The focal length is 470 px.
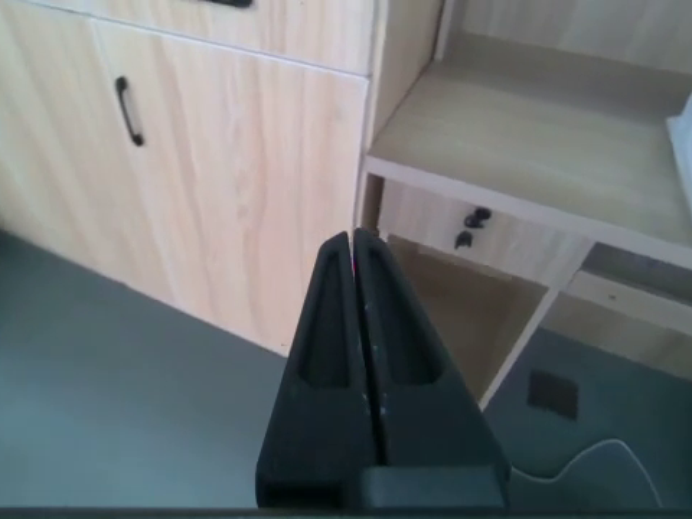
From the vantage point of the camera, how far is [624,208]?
0.549 m

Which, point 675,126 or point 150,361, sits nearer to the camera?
point 675,126

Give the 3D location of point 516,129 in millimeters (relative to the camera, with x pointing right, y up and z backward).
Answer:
(218, 167, -634)

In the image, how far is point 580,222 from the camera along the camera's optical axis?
21.23 inches

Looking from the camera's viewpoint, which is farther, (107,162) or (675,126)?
(107,162)

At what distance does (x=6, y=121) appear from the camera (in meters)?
0.783

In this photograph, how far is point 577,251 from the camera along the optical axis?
57.8 centimetres

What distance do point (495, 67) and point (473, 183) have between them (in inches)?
10.82

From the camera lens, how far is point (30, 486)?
79.6cm

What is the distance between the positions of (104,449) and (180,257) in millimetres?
391

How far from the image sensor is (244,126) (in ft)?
2.001

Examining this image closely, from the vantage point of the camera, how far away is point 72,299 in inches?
41.38

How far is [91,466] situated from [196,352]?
288 mm

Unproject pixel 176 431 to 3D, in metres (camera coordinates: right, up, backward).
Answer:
(-0.329, -0.336, -0.886)

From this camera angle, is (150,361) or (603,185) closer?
(603,185)

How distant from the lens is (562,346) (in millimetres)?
1104

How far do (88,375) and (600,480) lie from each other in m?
1.020

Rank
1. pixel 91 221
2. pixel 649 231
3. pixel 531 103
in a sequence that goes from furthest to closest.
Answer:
pixel 91 221 > pixel 531 103 > pixel 649 231

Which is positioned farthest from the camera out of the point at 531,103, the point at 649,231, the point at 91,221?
the point at 91,221

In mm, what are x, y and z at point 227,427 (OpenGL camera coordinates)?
(-232, -330, -901)

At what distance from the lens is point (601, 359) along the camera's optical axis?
42.78 inches

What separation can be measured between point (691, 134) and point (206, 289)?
0.751 metres

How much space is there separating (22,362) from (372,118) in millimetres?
897
